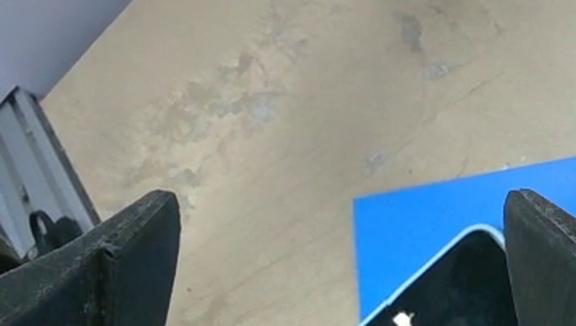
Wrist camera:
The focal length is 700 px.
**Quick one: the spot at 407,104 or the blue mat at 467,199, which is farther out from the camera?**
spot at 407,104

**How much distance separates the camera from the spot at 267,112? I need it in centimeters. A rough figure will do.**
51

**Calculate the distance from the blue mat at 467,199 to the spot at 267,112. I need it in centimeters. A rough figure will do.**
18

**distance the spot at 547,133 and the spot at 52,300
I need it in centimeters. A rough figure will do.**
34

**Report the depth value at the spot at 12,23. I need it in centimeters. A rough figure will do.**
66

